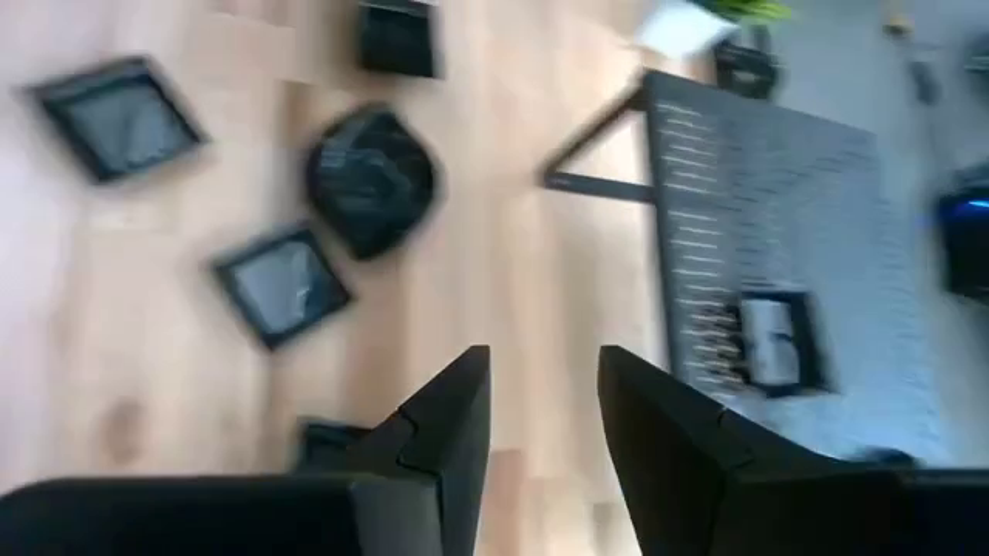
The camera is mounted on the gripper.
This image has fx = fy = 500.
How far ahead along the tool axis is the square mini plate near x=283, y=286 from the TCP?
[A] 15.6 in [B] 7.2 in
B
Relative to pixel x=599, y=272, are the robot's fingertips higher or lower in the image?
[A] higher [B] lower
B
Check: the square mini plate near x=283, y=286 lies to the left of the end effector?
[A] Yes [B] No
A
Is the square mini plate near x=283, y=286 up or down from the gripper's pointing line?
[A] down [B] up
A
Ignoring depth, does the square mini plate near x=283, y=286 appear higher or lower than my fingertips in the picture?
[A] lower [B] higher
B
